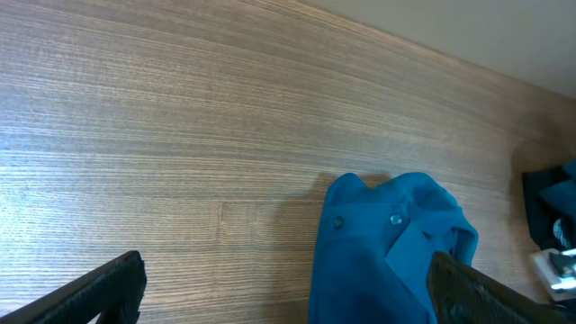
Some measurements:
the blue fabric at pixel (391,223) sideways correction: Right by 112 millimeters.
forward end effector travel left to the blue fabric at pixel (391,223): 185 millimeters.
